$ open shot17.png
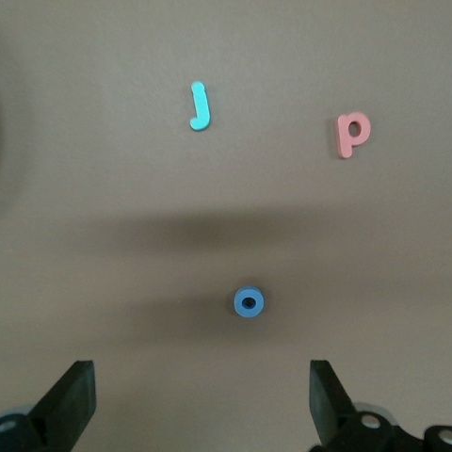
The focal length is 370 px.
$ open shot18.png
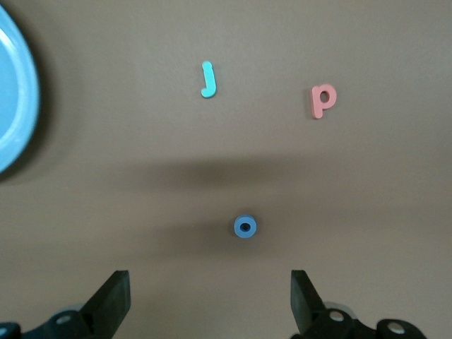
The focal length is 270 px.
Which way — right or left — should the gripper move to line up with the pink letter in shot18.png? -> right
